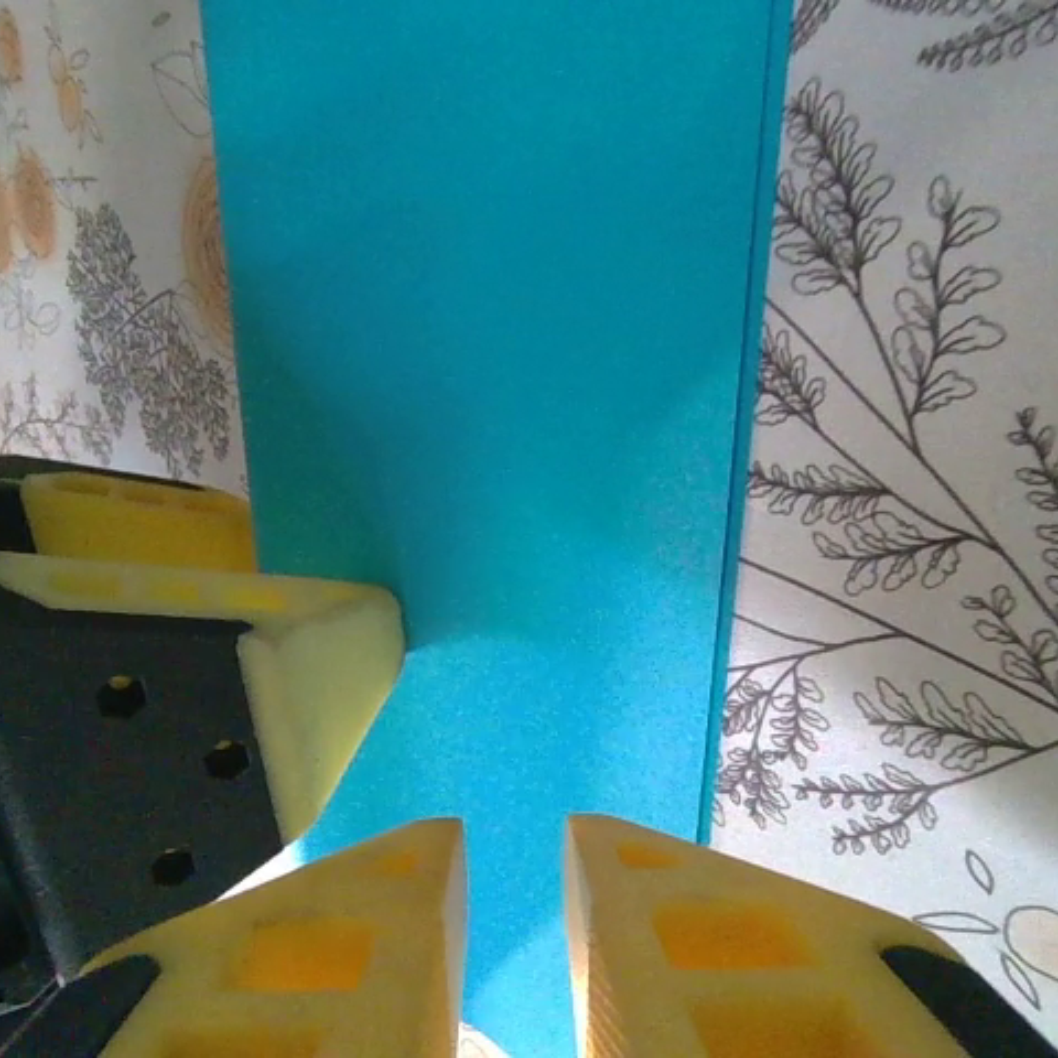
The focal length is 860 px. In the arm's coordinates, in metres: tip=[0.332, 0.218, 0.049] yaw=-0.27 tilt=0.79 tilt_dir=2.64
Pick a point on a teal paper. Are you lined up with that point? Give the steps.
Teal paper: at (494, 208)
Where the gripper would land if it went straight down: (702, 731)
Gap right in the image ≈ -0.033 m
Gap up in the image ≈ 0.071 m
Image right, in the arm's axes = (cos(yaw), sin(yaw)) = (cos(-0.27), sin(-0.27)) = (0.964, -0.267)
Image up, in the arm's axes = (-sin(yaw), cos(yaw)) = (0.267, 0.964)
Move = gap right * image right + gap up * image up = -0.033 * (0.964, -0.267) + 0.071 * (0.267, 0.964) = (-0.013, 0.077) m
Goal = tip + move = (0.332, 0.218) + (-0.013, 0.077) = (0.319, 0.295) m
Distance to move = sqrt((-0.013)^2 + 0.077^2) = 0.078 m
Lined up (within 0.02 m)? 0.078 >= 0.02, so no
